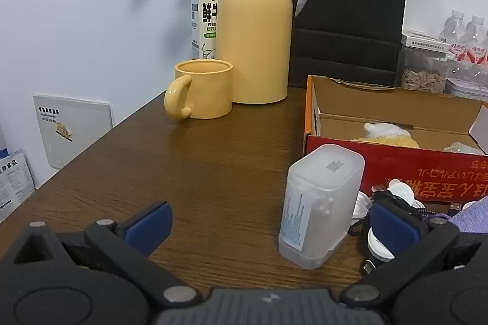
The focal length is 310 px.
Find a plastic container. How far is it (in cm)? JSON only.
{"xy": [320, 206], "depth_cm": 20.7}
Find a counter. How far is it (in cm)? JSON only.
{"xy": [207, 165], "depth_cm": 36.9}
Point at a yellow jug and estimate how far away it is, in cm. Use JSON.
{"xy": [255, 31], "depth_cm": 50.8}
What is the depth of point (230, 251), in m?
0.246
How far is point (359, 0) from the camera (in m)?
0.595
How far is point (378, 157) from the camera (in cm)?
29.0
